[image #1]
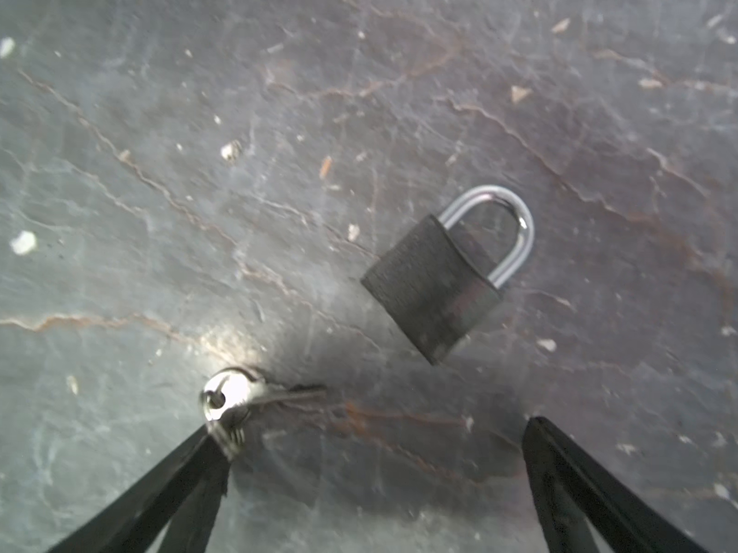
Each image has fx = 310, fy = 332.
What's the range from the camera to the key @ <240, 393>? 0.103 m
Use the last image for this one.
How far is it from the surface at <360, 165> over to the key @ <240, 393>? 0.079 m
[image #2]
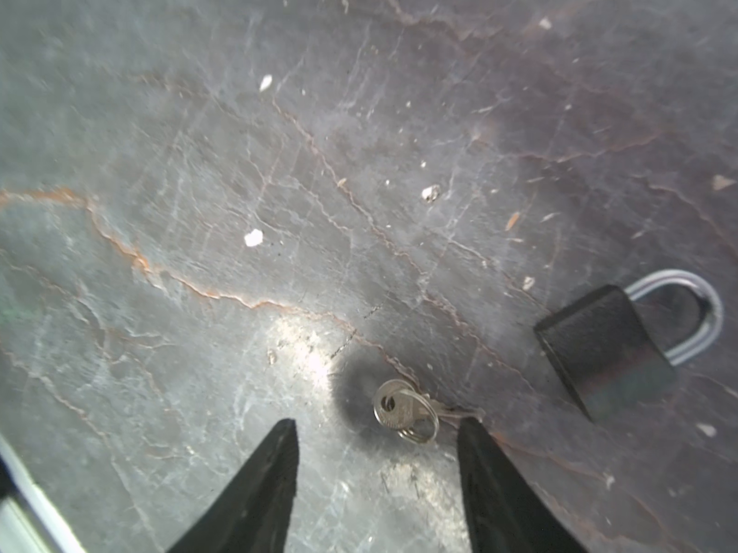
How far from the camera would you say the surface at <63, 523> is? 0.150 m
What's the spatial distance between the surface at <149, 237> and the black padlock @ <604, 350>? 0.178 m
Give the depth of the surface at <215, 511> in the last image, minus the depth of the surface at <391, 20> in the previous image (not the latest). -0.033 m
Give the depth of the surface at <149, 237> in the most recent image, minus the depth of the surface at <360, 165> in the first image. 0.039 m
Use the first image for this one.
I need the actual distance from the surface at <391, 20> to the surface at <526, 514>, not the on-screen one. 0.156 m
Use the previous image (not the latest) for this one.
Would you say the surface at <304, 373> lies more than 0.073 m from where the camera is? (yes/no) yes
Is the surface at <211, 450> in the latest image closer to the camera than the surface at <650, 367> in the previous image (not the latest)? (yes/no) no
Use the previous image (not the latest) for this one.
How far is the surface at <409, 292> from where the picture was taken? 0.088 m
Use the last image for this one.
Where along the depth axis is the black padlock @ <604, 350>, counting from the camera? 0.094 m
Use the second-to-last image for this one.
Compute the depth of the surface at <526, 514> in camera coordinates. 0.101 m
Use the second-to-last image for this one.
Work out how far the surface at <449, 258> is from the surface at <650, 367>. 0.076 m
